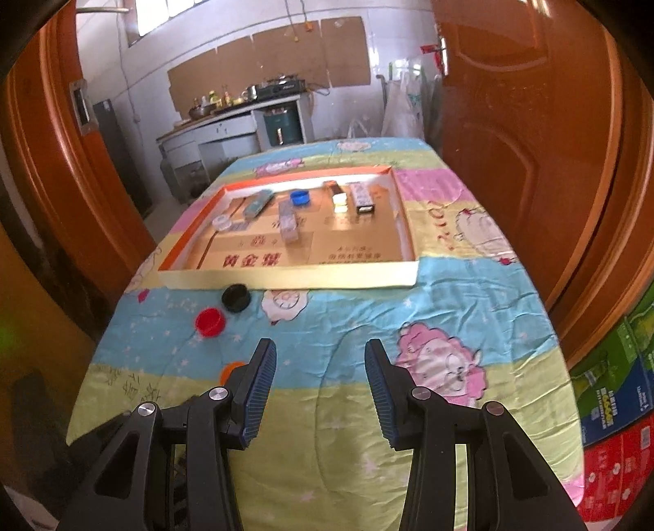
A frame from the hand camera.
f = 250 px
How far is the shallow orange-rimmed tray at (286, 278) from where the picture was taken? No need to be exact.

approx. 241 millimeters

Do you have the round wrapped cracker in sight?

no

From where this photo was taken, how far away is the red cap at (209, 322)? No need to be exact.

approx. 234 millimeters

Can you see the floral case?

no

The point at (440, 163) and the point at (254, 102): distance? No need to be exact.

approx. 1488 millimeters

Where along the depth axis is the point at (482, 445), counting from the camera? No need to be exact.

approx. 53 millimeters

